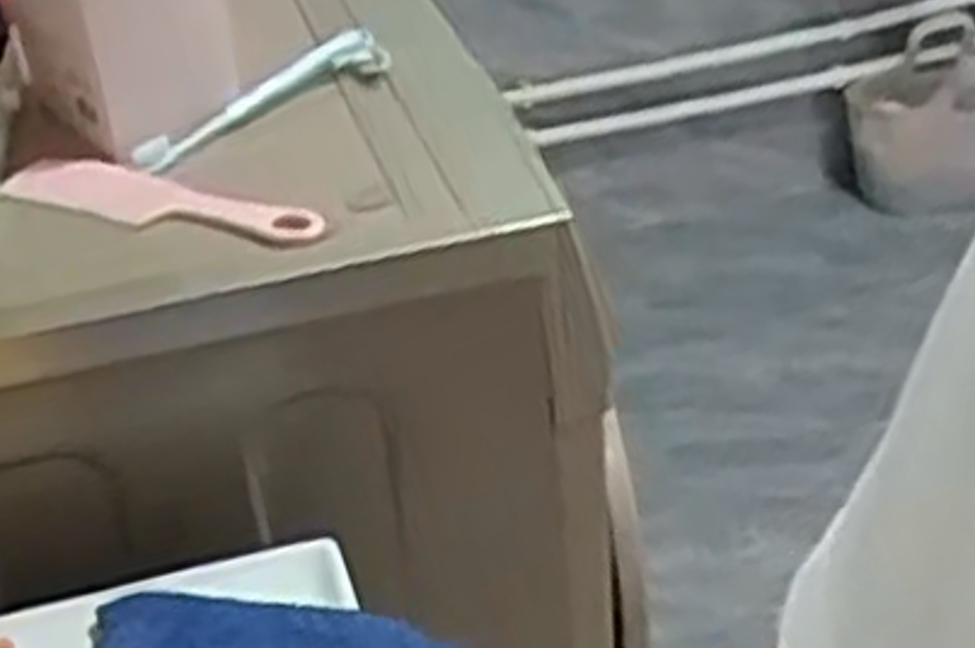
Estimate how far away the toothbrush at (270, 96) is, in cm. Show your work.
Edges: (133, 156), (383, 48)
True size parallel to the image plane ≈ 17.3 cm
Size in pixels = √((383 − 133)² + (156 − 48)²) = 272 px
Focal length ≈ 1610 px
Depth = focal length × true size / size in pixels = 1610 × 17.3 / 272 = 102.4 cm
